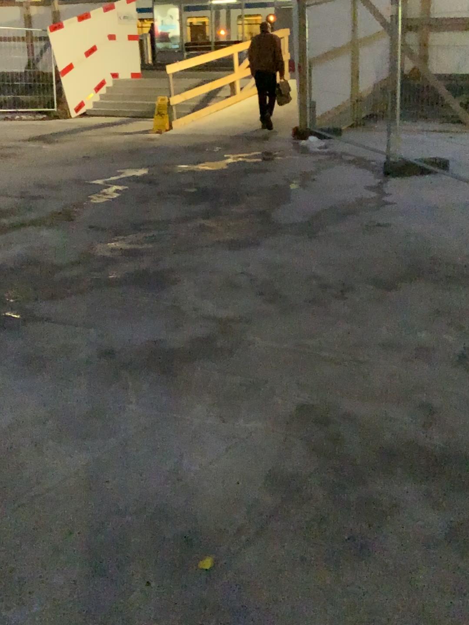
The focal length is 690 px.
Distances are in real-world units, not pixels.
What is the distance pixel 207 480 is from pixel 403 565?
0.75m

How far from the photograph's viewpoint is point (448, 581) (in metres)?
2.03

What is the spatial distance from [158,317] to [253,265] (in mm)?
1020

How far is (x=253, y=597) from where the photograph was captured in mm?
2009

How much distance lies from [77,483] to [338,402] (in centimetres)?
113

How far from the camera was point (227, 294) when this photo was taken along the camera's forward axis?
422 cm

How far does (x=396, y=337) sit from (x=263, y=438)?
3.77ft

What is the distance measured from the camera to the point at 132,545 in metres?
2.22

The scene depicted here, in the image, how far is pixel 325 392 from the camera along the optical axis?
307 cm

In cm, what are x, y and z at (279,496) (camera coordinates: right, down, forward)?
(15, 63, 241)

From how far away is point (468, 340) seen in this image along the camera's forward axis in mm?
3485

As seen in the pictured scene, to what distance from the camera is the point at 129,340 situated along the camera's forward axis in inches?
144

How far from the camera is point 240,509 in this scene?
7.74 ft

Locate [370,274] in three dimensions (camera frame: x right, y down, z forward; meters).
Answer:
(0.88, -0.24, 4.43)

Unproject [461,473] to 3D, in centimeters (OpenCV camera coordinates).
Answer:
(80, 57, 247)

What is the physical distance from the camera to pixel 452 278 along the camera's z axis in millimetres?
4312
